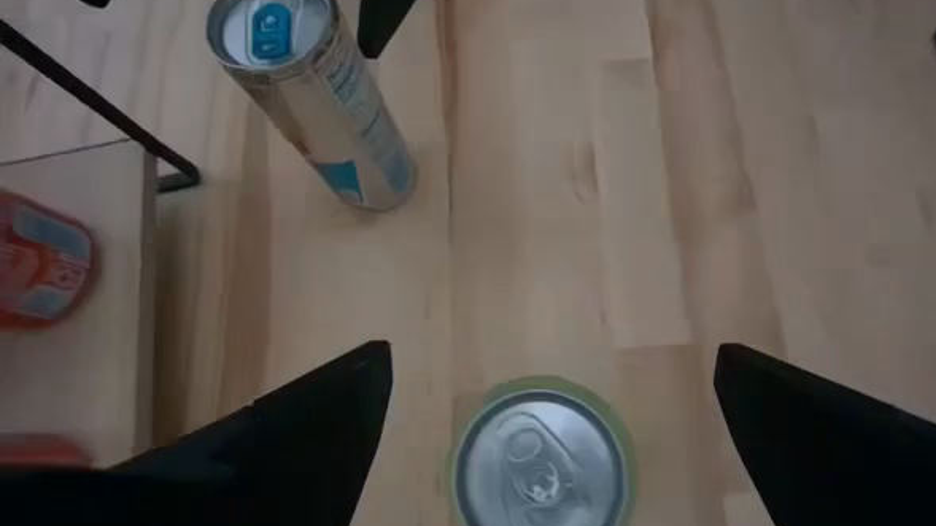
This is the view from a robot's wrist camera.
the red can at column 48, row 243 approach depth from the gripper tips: 13.6cm
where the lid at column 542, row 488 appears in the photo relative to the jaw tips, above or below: below
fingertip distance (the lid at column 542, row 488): 6.4cm
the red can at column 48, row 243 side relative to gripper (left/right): left
